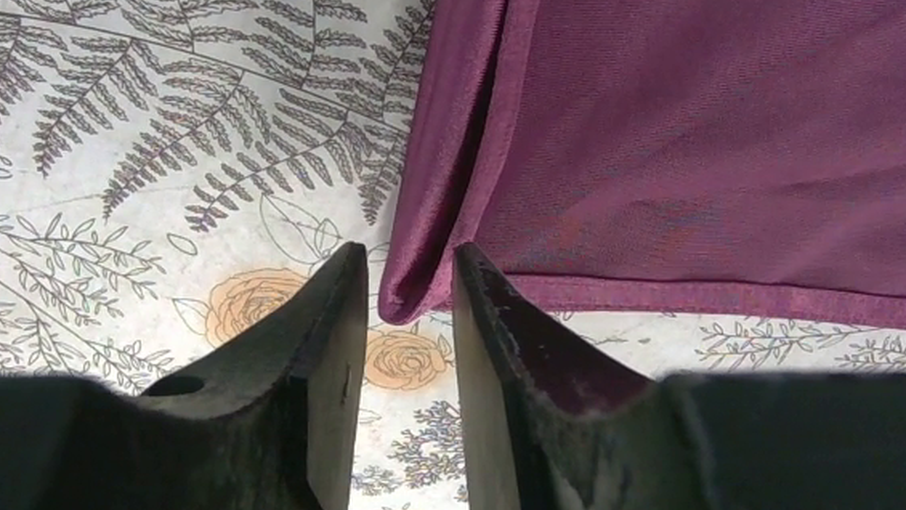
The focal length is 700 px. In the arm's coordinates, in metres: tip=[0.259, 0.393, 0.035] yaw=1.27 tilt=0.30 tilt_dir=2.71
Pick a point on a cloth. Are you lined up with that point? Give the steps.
Cloth: pixel (752, 113)
Going straight down, the gripper lands at: (406, 215)
Offset right in the image ≈ 0.082 m
Offset up in the image ≈ 0.018 m
Image right, in the arm's axes = (cos(yaw), sin(yaw)) = (cos(1.27), sin(1.27)) = (0.296, 0.955)
Image up, in the arm's axes = (-sin(yaw), cos(yaw)) = (-0.955, 0.296)
Move = offset right · image right + offset up · image up = 0.082 · (0.296, 0.955) + 0.018 · (-0.955, 0.296) = (0.007, 0.084) m
New position = tip + move = (0.259, 0.393) + (0.007, 0.084) = (0.266, 0.477) m
Distance to move = √(0.007² + 0.084²) = 0.084 m
Lined up (within 0.02 m)? 0.084 ≥ 0.02, so no
